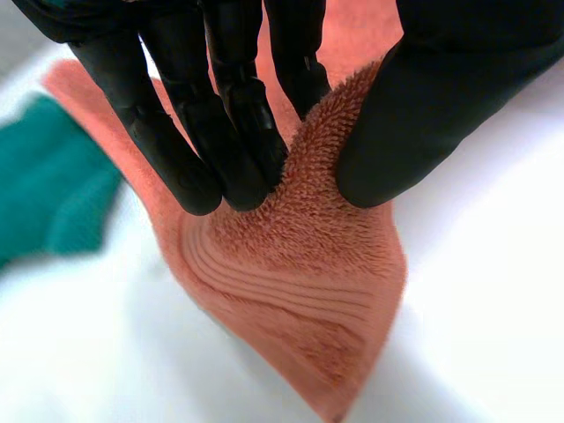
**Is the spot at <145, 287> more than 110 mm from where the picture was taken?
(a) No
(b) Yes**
b

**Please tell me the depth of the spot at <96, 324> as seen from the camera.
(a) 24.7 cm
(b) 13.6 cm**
a

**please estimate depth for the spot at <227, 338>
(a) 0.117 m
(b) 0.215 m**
b

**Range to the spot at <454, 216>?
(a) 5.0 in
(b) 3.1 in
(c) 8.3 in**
c

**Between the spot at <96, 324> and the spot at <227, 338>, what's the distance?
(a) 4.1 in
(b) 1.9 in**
a

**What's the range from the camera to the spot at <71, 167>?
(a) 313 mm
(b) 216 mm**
a

